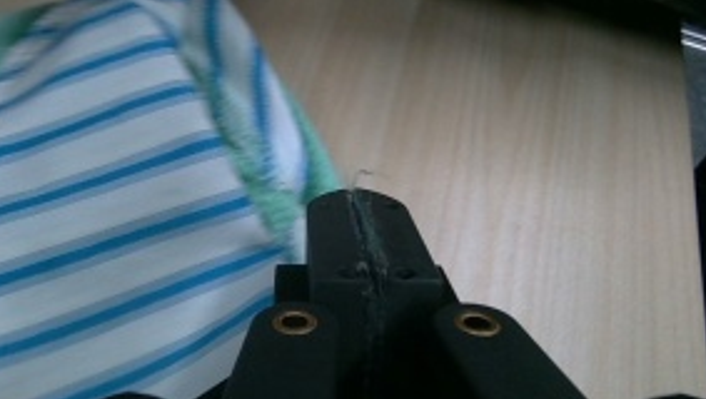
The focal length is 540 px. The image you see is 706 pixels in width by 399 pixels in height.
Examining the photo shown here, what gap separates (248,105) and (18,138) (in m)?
0.070

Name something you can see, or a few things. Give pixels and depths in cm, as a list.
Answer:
- striped cloth (48, 250): 14.1 cm

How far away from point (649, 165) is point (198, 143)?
153mm

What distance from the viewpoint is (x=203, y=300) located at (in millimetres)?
143

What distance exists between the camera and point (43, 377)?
12.7 cm

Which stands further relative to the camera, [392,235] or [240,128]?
[240,128]

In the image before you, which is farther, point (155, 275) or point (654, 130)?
point (654, 130)

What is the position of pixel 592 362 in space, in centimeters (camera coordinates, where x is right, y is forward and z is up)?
(6.7, 15.9, -4.6)

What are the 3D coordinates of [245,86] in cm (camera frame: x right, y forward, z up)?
(-3.5, 17.5, 3.7)

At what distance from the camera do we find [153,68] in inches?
6.65

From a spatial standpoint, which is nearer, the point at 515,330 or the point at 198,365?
the point at 515,330

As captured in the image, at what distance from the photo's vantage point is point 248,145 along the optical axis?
16.5 cm

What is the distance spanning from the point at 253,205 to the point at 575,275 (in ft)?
0.327

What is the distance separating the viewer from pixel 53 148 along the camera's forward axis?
15.4cm

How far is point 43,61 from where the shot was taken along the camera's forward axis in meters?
0.167

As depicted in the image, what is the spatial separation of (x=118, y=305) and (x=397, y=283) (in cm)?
9.3

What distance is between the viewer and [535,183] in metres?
0.183

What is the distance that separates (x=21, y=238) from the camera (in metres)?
0.141
